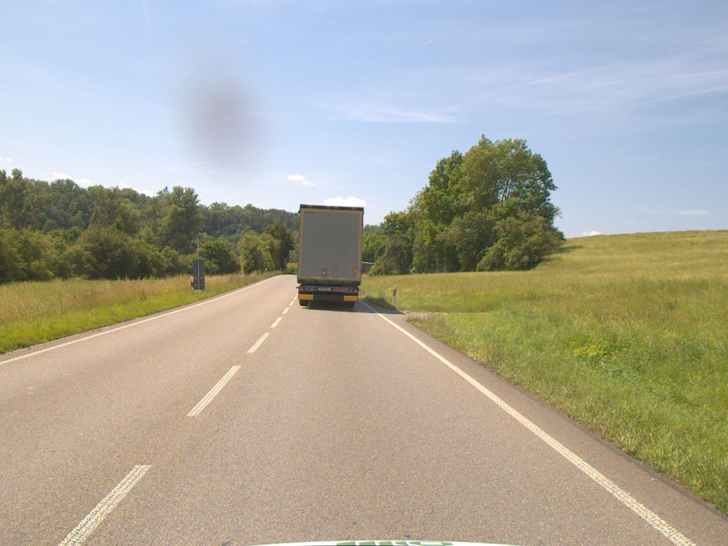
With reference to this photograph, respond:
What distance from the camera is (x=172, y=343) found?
14.8 m

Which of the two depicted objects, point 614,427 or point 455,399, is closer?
point 614,427

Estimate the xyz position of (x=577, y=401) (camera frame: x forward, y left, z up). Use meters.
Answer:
(8.95, -2.58, -1.48)

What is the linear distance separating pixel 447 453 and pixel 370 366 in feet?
19.2

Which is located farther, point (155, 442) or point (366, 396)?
point (366, 396)

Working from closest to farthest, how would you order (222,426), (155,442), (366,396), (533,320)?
(155,442)
(222,426)
(366,396)
(533,320)

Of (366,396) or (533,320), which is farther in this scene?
(533,320)

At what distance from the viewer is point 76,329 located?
16.4 m

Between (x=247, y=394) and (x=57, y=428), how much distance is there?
2611 millimetres

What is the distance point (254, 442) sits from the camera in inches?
259

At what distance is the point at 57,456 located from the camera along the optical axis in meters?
6.05

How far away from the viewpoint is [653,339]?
43.7ft

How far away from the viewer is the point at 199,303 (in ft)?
101

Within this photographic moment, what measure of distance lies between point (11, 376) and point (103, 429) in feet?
13.3

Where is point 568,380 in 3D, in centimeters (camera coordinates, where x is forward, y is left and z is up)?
(1073, -298, -149)

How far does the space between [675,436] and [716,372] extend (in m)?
5.08

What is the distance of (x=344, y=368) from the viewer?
461 inches

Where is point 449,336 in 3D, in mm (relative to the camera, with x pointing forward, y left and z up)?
(17906, -2087, -1474)

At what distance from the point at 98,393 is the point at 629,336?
10.5 meters

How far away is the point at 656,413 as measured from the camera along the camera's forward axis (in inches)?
314

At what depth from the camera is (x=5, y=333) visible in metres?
14.6

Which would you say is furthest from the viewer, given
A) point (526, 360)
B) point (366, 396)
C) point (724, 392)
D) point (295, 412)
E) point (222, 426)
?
point (526, 360)

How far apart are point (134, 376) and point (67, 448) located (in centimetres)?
430
